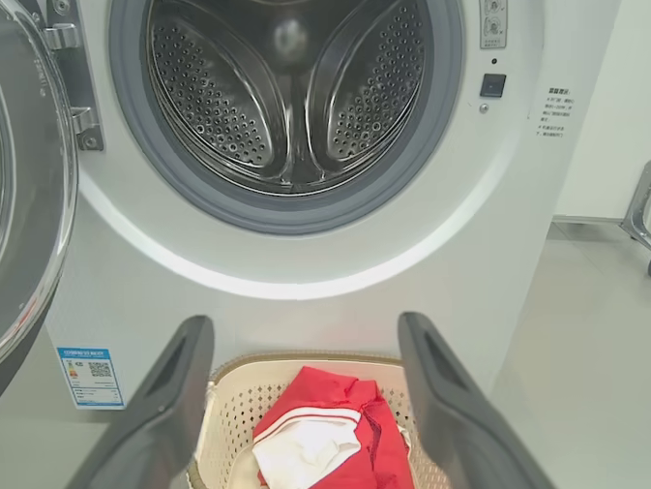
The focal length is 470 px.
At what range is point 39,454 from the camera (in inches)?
21.68

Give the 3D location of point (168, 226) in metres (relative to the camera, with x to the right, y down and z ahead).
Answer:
(-0.168, -0.019, 0.503)

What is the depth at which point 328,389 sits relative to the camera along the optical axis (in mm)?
545

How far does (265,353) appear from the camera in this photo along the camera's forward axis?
56.8cm

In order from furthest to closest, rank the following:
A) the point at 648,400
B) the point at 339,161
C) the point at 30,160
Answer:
1. the point at 648,400
2. the point at 339,161
3. the point at 30,160

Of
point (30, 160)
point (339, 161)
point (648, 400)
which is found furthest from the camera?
point (648, 400)

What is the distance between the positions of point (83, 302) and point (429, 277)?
1.304 feet

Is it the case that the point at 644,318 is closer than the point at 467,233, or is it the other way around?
the point at 467,233

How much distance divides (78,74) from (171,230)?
0.17 meters

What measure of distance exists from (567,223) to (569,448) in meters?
0.79

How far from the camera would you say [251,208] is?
0.51 meters

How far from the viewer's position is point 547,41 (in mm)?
432

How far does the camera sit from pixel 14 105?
31.1 cm

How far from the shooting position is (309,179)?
0.50 meters

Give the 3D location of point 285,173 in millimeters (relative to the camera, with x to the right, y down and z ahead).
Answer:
(-41, -73, 501)

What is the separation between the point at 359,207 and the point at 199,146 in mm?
175

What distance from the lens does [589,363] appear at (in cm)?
82.6

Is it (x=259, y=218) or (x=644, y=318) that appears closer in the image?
(x=259, y=218)

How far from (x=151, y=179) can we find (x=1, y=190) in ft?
0.54

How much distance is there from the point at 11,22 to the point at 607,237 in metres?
1.33

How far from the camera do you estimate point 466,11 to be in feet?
1.42

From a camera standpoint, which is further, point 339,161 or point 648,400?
point 648,400

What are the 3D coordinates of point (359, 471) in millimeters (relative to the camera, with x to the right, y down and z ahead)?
(35, 230, 468)
